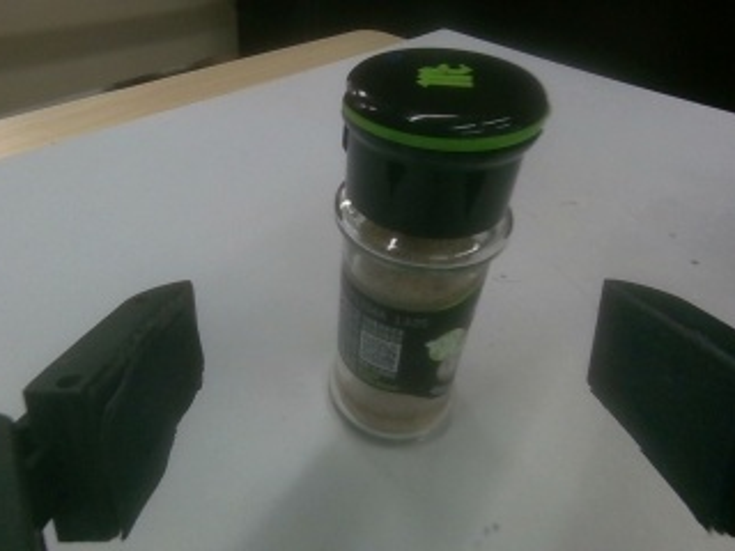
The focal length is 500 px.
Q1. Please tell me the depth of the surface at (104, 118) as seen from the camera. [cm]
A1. About 35.8 cm

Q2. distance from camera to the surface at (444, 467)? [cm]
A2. About 15.6 cm

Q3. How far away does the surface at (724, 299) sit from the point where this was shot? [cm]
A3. About 22.8 cm

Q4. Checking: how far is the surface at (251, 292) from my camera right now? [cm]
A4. About 20.6 cm

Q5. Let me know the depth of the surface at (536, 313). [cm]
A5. About 21.1 cm

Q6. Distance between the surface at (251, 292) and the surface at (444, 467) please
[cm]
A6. About 10.2 cm

